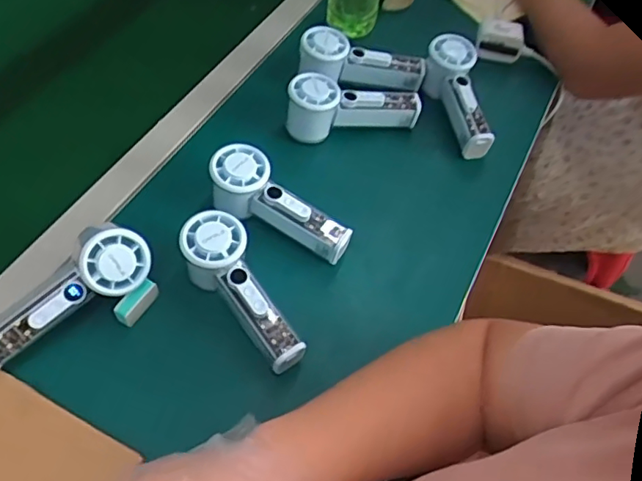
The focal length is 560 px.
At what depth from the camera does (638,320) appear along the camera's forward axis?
0.950m

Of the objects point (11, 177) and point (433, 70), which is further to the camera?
point (11, 177)

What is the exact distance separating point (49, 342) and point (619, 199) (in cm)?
80.3

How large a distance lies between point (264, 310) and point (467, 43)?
0.415 m

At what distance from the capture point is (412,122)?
2.176ft

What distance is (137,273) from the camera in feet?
1.584

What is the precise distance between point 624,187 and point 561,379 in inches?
24.59

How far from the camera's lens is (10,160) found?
1291mm

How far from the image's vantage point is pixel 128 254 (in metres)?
0.473

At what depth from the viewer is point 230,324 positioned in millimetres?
528

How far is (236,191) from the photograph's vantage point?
1.741 feet

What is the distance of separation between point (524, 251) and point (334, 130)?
61.3 cm

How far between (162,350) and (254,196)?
165mm

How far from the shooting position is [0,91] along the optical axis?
115.2cm

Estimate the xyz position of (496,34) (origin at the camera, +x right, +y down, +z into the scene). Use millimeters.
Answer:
(232, -273, 745)

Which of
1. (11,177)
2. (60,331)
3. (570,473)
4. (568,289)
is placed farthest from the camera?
(11,177)

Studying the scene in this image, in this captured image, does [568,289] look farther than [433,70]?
Yes

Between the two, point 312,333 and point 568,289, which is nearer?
point 312,333

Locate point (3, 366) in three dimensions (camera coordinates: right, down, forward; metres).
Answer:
(-0.261, 0.104, 0.462)

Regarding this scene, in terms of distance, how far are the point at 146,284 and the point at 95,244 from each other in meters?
0.057

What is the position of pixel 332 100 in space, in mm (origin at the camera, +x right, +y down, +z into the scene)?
(12, -151, 604)

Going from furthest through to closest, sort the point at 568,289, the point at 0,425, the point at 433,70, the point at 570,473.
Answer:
the point at 568,289, the point at 433,70, the point at 0,425, the point at 570,473

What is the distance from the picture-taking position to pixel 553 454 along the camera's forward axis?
285 millimetres
